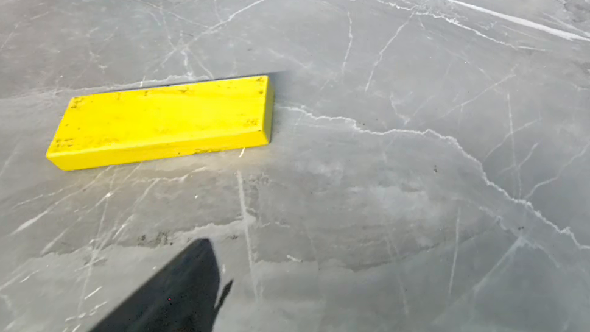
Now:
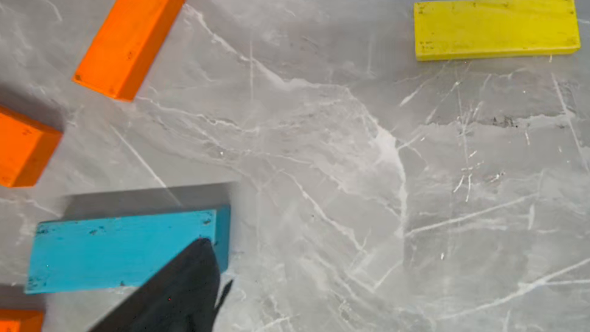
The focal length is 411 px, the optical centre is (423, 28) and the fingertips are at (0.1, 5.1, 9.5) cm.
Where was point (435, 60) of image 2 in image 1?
[87, 167]
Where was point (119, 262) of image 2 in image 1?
out of view
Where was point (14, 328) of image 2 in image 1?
out of view
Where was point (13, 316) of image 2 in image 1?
out of view
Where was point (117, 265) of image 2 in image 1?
out of view
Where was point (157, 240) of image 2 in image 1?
out of view
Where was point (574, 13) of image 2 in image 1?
[266, 94]
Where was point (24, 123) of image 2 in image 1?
out of view
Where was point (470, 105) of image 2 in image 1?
[116, 222]
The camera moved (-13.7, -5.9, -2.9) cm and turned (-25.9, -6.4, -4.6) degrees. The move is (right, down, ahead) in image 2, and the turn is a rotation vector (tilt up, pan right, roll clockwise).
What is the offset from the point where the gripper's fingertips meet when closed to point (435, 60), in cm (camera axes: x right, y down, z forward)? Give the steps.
In image 1: (87, 167)
Lens distortion: small
Without the rotation = (87, 167) rotated by (25.9, 6.4, 4.6) degrees = (164, -50)
Disparity in x = 164 - 435 = -271 px
Pixels from centre = 164 - 423 = -259 px
Depth = (focal length × move right - pixels from centre × move ahead) / disparity = (411 × (-13.7) - (-259) × (-2.9)) / (-271) = (-5630.7 - 751.1) / (-271) = -6381.8 / (-271) = 23.5 cm
Right of the camera = (x - centre x) × depth / focal length = (435 - 423) × 23.5 / 411 = 0.7 cm
Down from the camera = (y - centre y) × depth / focal length = (60 - 28) × 23.5 / 411 = 1.8 cm
From the fingertips = (right, down, depth) - fingertips = (0.7, 1.8, 23.5) - (0.1, 5.1, 9.5) = (0.6, -3.3, 14.0) cm
If I closed now, would that point be between the fingertips? no
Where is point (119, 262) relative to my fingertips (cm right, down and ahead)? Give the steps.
In image 1: out of view, so can't triangulate
Depth ≈ 19.8 cm
Right of the camera ≈ -14.7 cm
Down from the camera ≈ 10.6 cm
From the fingertips = (right, down, depth) - fingertips = (-14.7, 10.6, 19.8) - (0.1, 5.1, 9.5) = (-14.8, 5.5, 10.3) cm
If I closed now, would that point be between the fingertips? no
